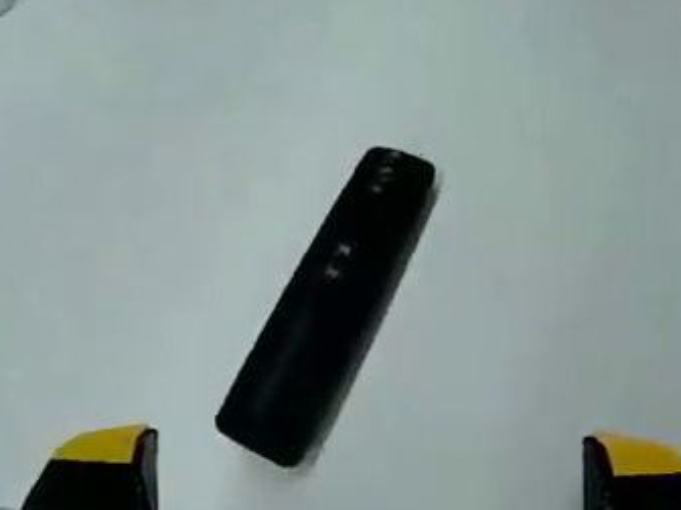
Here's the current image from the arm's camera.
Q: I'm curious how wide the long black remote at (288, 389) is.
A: Around 41 mm, I'd say.
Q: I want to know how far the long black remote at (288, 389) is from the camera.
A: It's 153 mm away.
